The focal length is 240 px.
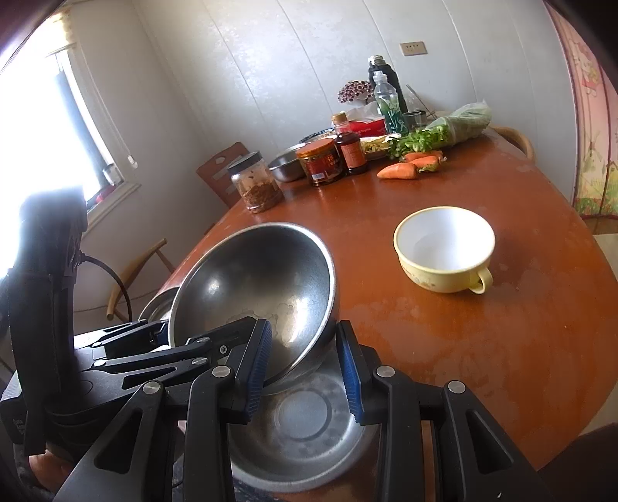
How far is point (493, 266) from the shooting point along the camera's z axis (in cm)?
21.3

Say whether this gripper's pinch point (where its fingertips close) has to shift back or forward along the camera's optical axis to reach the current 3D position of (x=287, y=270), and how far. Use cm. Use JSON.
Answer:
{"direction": "forward", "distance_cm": 3.6}

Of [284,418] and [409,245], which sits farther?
[409,245]

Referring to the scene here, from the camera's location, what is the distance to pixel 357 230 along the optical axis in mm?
368

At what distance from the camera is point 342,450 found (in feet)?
0.480

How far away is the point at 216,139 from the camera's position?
1.394 meters

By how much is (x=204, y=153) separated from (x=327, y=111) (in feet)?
2.859

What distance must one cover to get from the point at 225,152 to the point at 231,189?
10.33 inches

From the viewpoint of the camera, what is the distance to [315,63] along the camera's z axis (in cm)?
90.9

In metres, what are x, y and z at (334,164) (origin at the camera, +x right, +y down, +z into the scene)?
(0.071, -0.239, 0.534)

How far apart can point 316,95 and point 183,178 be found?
92.0 centimetres

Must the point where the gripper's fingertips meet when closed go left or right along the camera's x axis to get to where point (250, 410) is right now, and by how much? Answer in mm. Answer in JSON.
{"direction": "left", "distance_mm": 19}

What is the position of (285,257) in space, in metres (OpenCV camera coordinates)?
(-0.013, -0.005, 0.165)

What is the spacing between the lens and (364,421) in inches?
2.53

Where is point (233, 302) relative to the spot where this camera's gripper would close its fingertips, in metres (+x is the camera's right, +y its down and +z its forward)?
(-0.054, -0.007, 0.044)

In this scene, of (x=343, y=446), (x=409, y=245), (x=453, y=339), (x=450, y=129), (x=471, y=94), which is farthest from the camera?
(x=471, y=94)

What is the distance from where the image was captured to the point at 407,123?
60.3 cm

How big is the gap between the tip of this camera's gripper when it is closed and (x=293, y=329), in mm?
28

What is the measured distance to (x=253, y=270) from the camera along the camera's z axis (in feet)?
0.574

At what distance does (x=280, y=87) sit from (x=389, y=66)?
0.722 metres

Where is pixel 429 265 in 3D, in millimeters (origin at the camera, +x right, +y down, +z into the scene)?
(144, 1, 249)

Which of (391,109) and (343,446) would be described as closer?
(343,446)

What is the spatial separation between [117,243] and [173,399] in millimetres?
1216

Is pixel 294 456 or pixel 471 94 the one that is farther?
pixel 471 94

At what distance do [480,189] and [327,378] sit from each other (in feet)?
1.282

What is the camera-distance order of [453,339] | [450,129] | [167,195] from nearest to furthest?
1. [453,339]
2. [450,129]
3. [167,195]

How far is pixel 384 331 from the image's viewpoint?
0.223 metres
